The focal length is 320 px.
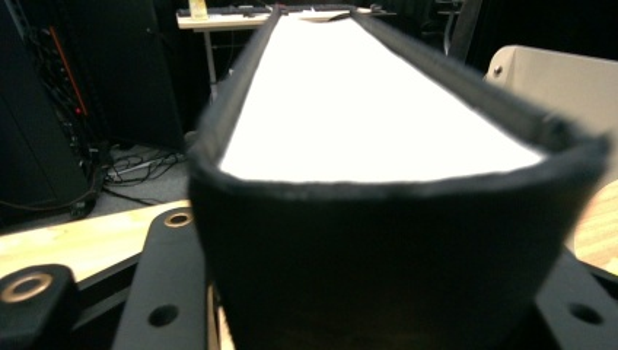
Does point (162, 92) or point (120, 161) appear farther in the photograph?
point (120, 161)

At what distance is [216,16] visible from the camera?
4.522 feet

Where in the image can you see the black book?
(379, 241)

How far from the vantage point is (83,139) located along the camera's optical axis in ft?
4.601

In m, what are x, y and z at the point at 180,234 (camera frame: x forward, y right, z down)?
(0.074, -0.030, 0.014)

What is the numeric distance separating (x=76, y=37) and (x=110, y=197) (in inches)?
29.51

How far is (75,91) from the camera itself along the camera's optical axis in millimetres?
1462

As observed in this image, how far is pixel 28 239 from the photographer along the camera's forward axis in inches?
12.38

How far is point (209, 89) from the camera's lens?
173.6cm

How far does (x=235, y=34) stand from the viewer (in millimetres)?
1688

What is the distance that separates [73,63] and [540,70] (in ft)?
5.934

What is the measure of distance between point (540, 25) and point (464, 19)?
257 mm

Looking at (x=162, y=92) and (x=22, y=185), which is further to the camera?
(x=162, y=92)

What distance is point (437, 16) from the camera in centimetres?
160.7

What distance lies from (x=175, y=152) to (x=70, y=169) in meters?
0.467

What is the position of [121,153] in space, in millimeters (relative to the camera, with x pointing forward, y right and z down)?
(1753, -1039, -114)

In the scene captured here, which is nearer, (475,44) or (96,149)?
(475,44)

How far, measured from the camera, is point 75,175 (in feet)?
4.069
